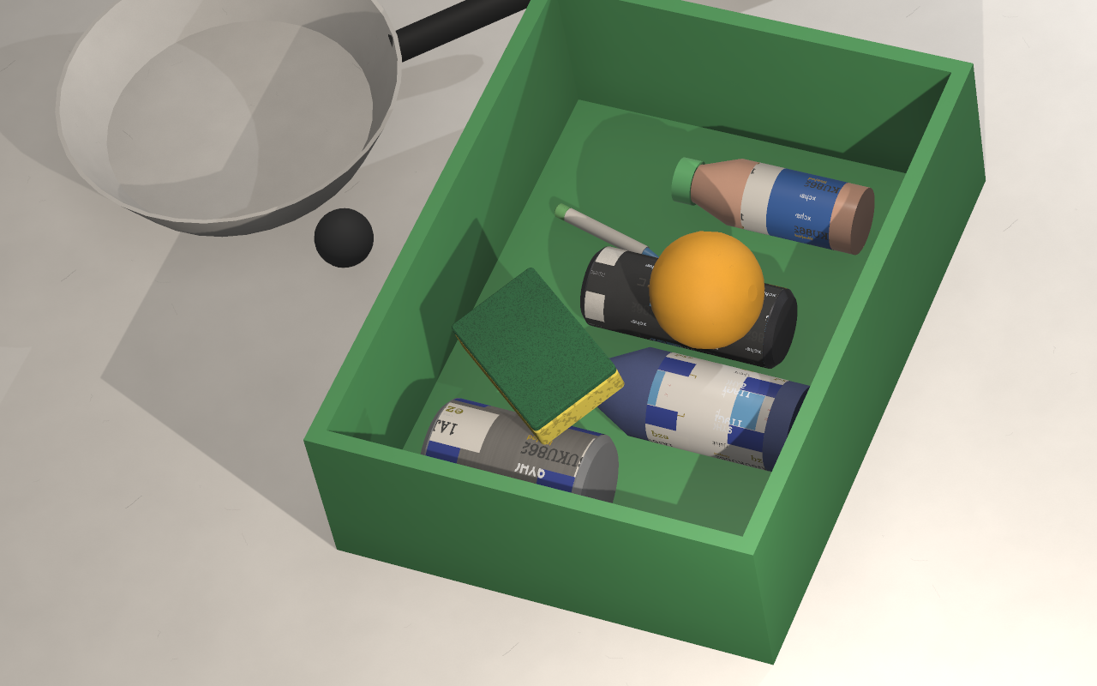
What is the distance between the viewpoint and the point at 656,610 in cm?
297.2

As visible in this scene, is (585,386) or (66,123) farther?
(66,123)

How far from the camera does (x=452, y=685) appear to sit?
2.993m

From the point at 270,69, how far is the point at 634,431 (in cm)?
43.8

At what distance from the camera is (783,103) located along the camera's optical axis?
3177 mm

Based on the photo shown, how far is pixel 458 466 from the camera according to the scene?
294.5cm

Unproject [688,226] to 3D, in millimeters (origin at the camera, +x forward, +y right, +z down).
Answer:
(3185, 93, -77)

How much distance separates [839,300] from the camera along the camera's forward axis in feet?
10.268

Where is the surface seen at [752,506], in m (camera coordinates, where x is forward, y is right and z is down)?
(3.040, 0.130, 0.104)

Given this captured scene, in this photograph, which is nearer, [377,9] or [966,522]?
[966,522]

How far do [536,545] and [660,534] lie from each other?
0.102 meters

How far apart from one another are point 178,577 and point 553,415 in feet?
0.912

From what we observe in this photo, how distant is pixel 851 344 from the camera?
2.968m

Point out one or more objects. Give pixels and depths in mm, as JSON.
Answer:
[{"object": "pen", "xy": [601, 231], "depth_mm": 3181}, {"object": "sponge", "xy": [537, 356], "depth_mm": 3003}]

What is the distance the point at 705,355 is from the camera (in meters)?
3.118

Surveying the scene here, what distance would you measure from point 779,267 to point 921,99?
0.146 metres

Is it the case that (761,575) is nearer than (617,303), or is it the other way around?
(761,575)

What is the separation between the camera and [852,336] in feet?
9.732
